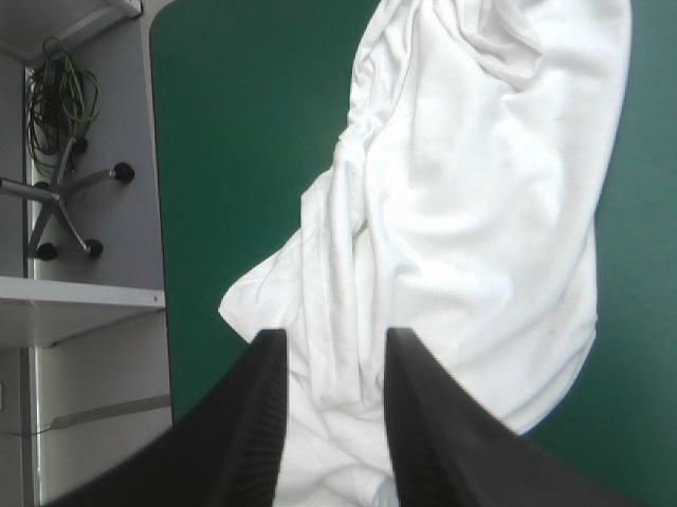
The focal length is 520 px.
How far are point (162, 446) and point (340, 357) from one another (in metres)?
0.323

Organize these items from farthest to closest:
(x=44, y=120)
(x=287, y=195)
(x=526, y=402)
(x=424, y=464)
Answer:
(x=44, y=120) > (x=287, y=195) > (x=526, y=402) > (x=424, y=464)

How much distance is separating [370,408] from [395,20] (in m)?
0.308

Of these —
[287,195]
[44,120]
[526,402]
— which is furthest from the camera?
[44,120]

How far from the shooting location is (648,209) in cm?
32.7

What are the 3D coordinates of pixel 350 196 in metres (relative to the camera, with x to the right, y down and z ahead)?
(0.013, -0.024, 0.410)

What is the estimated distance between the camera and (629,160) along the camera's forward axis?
1.110 ft

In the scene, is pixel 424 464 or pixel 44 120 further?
pixel 44 120

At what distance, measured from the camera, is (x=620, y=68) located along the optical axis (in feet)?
1.142

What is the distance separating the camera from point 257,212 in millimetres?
472

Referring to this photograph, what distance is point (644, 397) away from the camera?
0.309 m

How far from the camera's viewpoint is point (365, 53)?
445 mm

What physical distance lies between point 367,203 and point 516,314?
0.134 meters

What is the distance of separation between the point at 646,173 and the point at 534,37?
0.119 metres

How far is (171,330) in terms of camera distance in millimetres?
495

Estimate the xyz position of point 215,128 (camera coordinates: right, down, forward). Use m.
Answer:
(-0.118, -0.099, 0.519)

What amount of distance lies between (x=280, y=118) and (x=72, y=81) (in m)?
1.772

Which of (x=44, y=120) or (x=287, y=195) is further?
(x=44, y=120)

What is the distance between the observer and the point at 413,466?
88 mm

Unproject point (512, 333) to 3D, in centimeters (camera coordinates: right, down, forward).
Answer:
(11.7, 7.0, 34.5)

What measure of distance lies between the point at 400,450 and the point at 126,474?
5.2cm

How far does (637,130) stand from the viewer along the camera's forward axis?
1.117ft
